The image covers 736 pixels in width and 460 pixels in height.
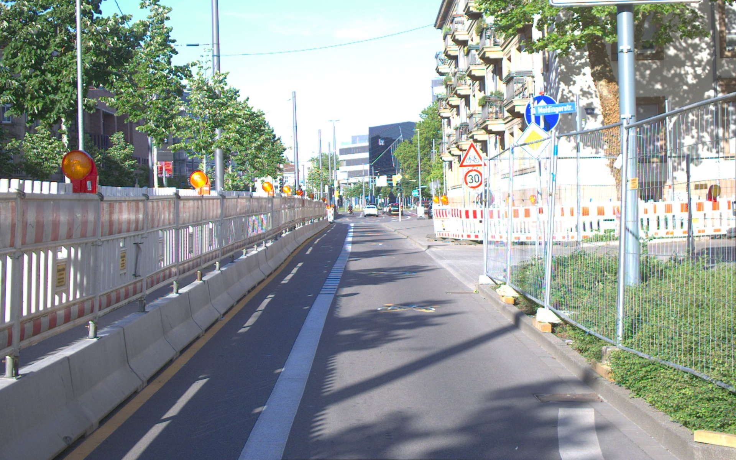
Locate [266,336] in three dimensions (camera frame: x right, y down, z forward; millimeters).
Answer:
(-1109, 1241, 14729)

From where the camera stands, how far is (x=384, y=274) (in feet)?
86.1

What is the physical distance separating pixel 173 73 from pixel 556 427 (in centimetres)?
2432

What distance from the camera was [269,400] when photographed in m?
10.3

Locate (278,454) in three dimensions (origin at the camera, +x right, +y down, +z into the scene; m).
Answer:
(-0.53, 1.38, 7.97)

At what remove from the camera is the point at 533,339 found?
14.4 m

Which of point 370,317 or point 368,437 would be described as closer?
point 368,437

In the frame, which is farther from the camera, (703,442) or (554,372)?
(554,372)

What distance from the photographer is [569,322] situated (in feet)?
45.7

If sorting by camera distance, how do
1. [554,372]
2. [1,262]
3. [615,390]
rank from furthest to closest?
[554,372], [615,390], [1,262]

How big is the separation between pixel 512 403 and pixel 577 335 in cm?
368

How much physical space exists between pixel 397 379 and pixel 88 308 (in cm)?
324

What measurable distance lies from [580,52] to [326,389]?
26205 mm

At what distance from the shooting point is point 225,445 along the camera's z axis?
27.2ft

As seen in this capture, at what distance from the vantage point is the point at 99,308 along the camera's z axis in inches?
370

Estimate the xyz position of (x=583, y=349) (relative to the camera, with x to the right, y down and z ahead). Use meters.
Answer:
(2.03, 1.15, 12.26)

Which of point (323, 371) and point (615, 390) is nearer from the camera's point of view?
point (615, 390)

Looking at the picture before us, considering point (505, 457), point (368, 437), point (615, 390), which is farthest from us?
point (615, 390)

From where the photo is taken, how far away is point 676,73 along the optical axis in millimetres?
40831

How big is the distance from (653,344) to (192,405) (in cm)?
354

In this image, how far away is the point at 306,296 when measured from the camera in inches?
793

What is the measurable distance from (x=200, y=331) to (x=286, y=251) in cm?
1542

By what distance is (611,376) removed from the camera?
10493mm
